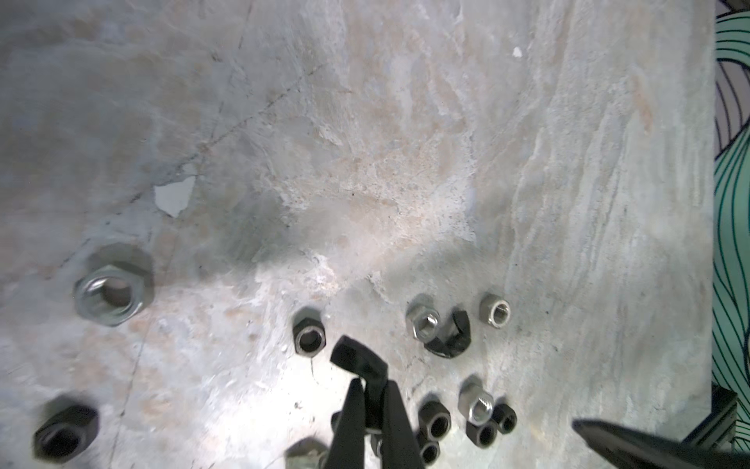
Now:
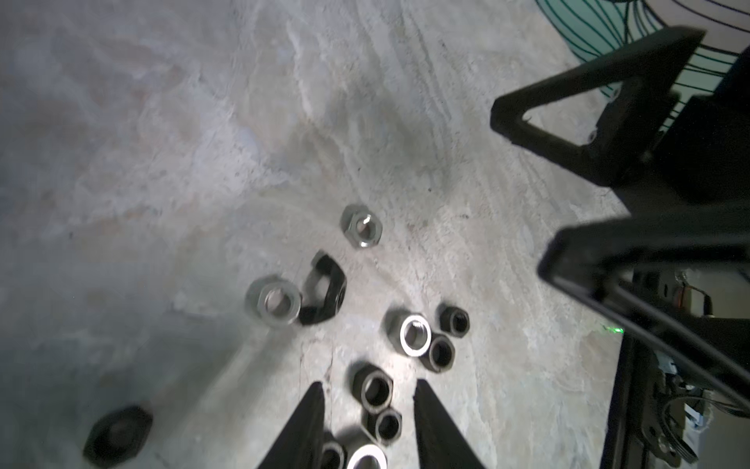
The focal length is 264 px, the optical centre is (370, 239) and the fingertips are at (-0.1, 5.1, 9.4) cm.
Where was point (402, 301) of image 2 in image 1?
[481, 376]
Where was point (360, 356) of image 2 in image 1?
[437, 392]
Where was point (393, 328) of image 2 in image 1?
[467, 391]
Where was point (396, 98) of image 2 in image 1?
[570, 230]
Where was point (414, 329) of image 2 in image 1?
[479, 404]
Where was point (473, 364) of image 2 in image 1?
[493, 456]
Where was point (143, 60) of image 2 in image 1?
[449, 104]
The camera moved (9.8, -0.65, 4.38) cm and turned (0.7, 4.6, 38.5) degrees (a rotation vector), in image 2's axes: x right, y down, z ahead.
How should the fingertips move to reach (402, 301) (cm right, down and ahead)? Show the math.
Same point in image 1: (481, 376)
Lens distortion: small
Corrected for the turn = (481, 376) rotated by (-0.7, -4.6, -38.5) degrees = (518, 285)
Parallax in x = 518 − 402 = 116 px
Pixels from centre = 518 − 370 = 148 px
Depth = (focal length × move right − pixels from centre × move ahead) ÷ parallax = (264 × 9.8 − 148 × 4.38) ÷ 116 = (2587.2 − 648.24) ÷ 116 = 1938.96 ÷ 116 = 16.7 cm
Right of the camera ≈ 2.1 cm
Down from the camera ≈ 3.7 cm
Offset = (right, down, depth) − fingertips = (2.1, 3.7, 16.7) − (-0.1, 5.1, 9.4) = (2.2, -1.4, 7.3) cm
Between the fingers? no
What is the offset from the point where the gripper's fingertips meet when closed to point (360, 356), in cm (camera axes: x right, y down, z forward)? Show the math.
Same point in image 1: (437, 392)
Lens distortion: small
Corrected for the turn = (437, 392) rotated by (-0.7, -4.6, -38.5) degrees = (496, 325)
Parallax in x = 496 − 360 = 136 px
Pixels from centre = 496 − 370 = 126 px
Depth = (focal length × move right − pixels from centre × move ahead) ÷ parallax = (264 × 9.8 − 126 × 4.38) ÷ 136 = (2587.2 − 551.88) ÷ 136 = 2035.32 ÷ 136 = 15.0 cm
Right of the camera ≈ -0.5 cm
Down from the camera ≈ 6.2 cm
Offset = (right, down, depth) − fingertips = (-0.5, 6.2, 15.0) − (-0.1, 5.1, 9.4) = (-0.4, 1.1, 5.6) cm
Between the fingers? no
